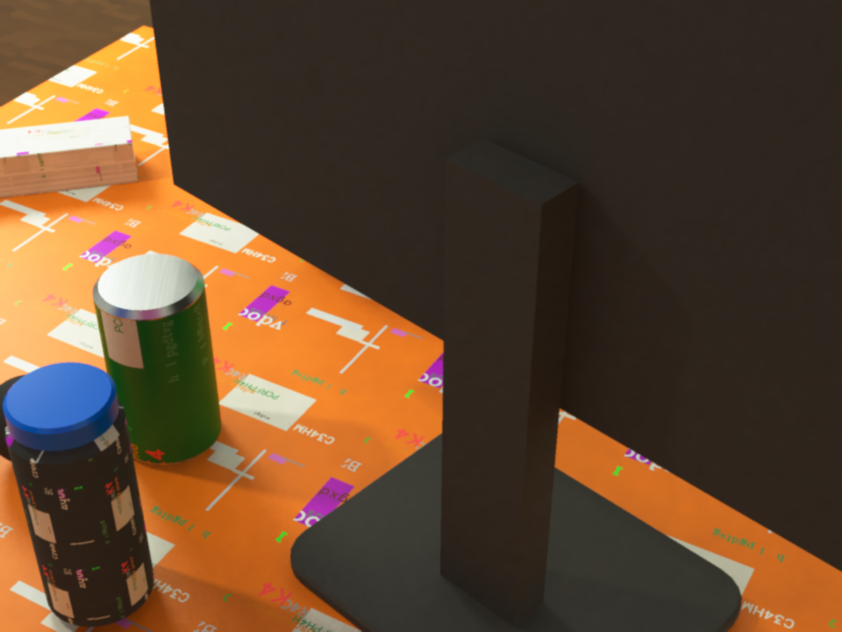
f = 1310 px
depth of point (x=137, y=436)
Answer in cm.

81.1 centimeters

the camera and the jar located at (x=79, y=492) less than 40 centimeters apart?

No

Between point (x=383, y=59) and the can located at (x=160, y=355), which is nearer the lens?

Point (x=383, y=59)

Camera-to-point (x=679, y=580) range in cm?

73.7 centimeters

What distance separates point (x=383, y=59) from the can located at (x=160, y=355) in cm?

25.0 centimeters

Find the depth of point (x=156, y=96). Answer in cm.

122.9 centimeters

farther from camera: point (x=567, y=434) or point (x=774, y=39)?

Point (x=567, y=434)

